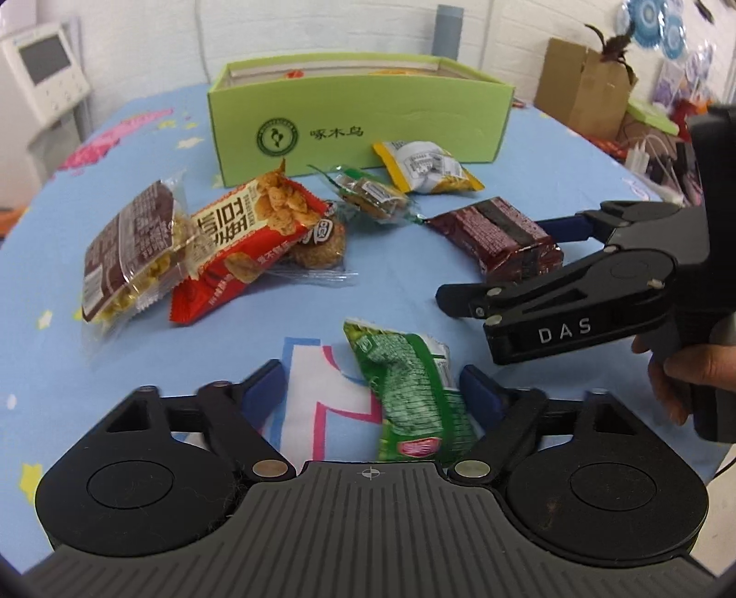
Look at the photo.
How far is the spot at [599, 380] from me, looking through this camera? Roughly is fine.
7 inches
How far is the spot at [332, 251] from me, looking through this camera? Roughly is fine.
8 inches
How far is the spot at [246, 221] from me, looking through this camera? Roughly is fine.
7 inches
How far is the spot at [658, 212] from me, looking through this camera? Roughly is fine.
6 inches
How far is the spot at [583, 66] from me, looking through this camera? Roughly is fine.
25 inches
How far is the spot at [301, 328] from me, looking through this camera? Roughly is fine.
7 inches
